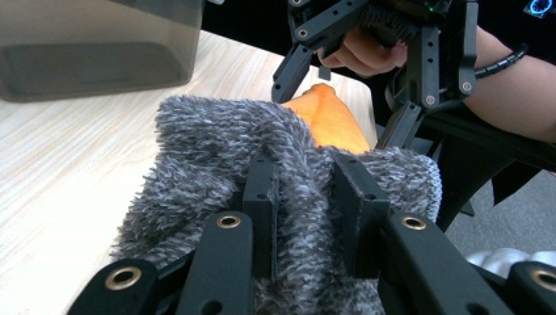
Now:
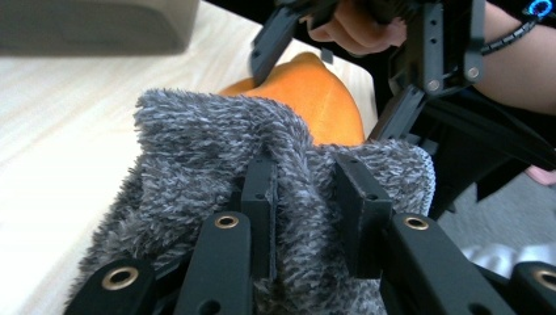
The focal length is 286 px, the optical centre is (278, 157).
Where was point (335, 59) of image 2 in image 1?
[333, 76]
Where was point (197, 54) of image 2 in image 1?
[199, 83]
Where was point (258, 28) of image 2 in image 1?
[259, 53]
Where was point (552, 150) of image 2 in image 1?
[555, 151]
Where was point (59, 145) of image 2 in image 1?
[78, 179]
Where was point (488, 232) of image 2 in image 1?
[510, 235]
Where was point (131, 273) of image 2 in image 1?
on the gripper
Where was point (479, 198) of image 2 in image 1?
[497, 200]
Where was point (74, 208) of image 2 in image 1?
[93, 236]
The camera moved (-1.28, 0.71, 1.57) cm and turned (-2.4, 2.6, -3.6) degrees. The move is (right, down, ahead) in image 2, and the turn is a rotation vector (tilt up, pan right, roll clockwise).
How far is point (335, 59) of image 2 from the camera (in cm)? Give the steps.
Match in image 1: (333, 76)
Lens distortion: small
Without the rotation = (333, 76) rotated by (2.4, -2.6, 3.6) degrees = (326, 67)
Shift in x = 326 - 335 = -9 px, too small to triangulate
Estimated depth ~ 47.8 cm
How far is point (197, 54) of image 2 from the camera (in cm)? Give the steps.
Match in image 1: (199, 83)
Lens distortion: small
Without the rotation = (199, 83) rotated by (2.4, -2.6, 3.6) degrees = (189, 64)
Shift in y = 64 - 54 = 10 px
Pixels from centre = 64 - 157 = -93 px
Depth = (focal length * move down - pixels from centre * move ahead) / shift = (286 * 0.71 - (-93) * 1.57) / 10 = (203.06 - (-146.01)) / 10 = 349.07 / 10 = 34.9 cm
